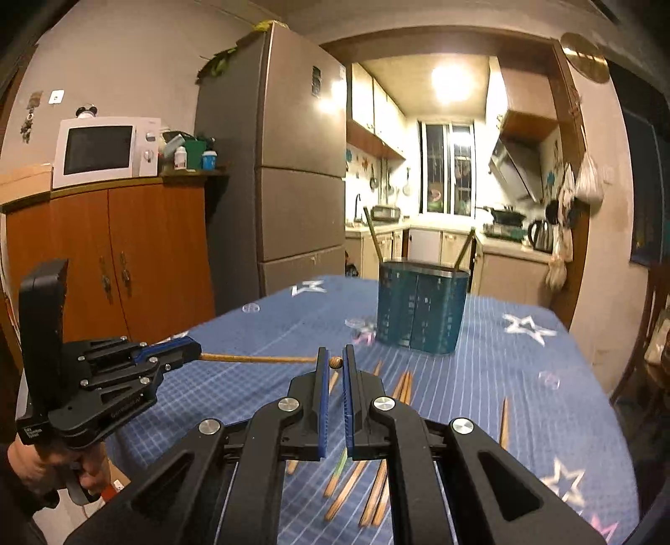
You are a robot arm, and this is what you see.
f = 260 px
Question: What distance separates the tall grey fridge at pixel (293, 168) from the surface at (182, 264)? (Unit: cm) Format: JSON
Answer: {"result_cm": 56.9}

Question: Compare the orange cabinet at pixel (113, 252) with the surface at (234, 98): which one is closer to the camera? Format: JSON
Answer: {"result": "orange cabinet at pixel (113, 252)"}

